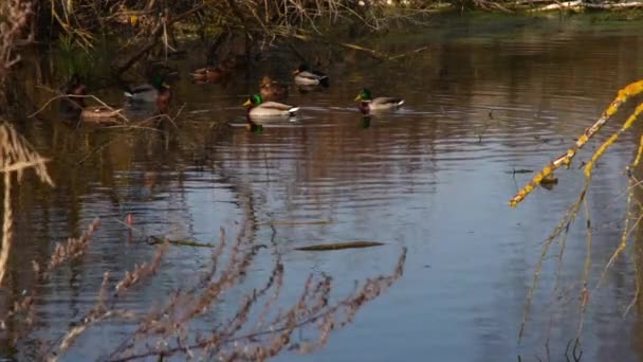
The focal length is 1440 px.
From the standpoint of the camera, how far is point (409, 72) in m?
24.6

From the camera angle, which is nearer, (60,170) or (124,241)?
(124,241)

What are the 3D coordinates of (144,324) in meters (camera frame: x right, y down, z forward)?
(-0.62, 0.50, 5.09)

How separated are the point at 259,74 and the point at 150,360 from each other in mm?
18446

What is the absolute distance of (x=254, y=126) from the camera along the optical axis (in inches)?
712

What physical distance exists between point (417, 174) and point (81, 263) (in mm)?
4541

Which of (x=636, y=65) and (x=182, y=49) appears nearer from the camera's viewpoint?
(x=636, y=65)

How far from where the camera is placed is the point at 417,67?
25.4 metres

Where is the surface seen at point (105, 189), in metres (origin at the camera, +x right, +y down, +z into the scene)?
(-1.97, 0.08, 13.16)

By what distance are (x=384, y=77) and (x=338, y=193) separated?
11.4m

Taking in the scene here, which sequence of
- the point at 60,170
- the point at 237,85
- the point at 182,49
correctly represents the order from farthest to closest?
the point at 182,49, the point at 237,85, the point at 60,170

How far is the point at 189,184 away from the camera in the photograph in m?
13.5

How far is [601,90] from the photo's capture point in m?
20.6

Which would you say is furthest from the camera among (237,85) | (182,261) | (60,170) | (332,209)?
(237,85)

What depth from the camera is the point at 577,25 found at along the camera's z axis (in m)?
34.5

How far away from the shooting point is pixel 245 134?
17.2m

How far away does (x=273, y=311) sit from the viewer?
8586 millimetres

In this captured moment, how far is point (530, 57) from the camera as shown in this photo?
2641 centimetres

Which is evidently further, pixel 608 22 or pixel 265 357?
pixel 608 22

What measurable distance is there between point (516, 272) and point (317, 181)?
13.2 feet

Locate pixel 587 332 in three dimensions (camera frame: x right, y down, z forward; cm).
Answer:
(152, 86, 823)

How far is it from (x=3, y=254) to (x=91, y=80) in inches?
754

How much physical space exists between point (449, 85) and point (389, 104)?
3153mm
